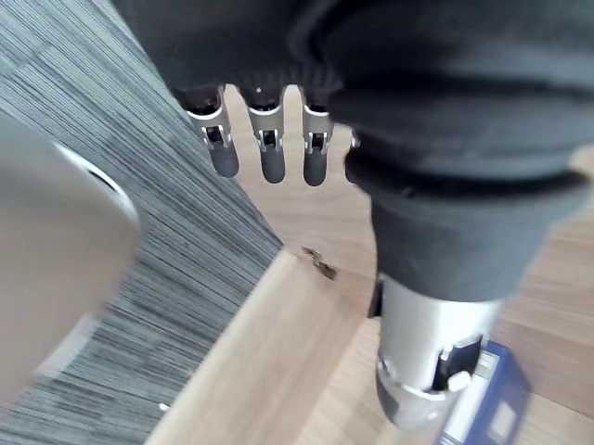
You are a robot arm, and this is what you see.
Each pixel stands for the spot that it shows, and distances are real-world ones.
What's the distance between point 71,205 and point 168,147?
Just about 445 mm.
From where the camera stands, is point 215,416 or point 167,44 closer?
It looks like point 167,44 is nearer.
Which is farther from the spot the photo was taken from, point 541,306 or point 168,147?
That's point 168,147.
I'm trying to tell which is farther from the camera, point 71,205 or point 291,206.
Point 291,206 is the farther one.
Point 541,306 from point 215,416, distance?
About 649 mm apart.
